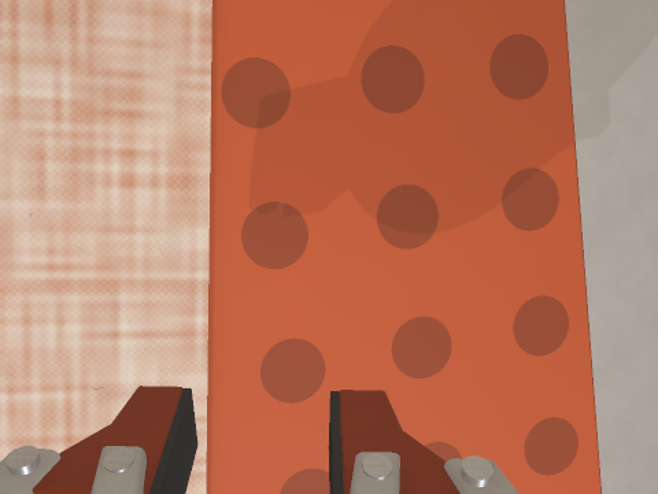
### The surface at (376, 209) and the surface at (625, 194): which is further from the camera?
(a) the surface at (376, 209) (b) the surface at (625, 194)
(b) the surface at (625, 194)

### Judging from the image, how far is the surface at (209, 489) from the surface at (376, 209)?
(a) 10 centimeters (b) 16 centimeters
(a) 10 centimeters

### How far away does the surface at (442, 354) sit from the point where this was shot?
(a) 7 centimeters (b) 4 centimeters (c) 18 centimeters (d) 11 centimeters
(c) 18 centimeters

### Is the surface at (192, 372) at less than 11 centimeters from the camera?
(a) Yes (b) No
(b) No

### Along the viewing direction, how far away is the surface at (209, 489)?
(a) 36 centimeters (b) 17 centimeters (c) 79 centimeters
(b) 17 centimeters

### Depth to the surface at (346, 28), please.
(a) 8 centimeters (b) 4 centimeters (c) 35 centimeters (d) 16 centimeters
(d) 16 centimeters

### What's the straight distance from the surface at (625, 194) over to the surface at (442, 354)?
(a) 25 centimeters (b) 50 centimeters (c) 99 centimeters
(c) 99 centimeters

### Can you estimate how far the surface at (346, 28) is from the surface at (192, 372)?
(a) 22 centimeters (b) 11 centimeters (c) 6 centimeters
(b) 11 centimeters

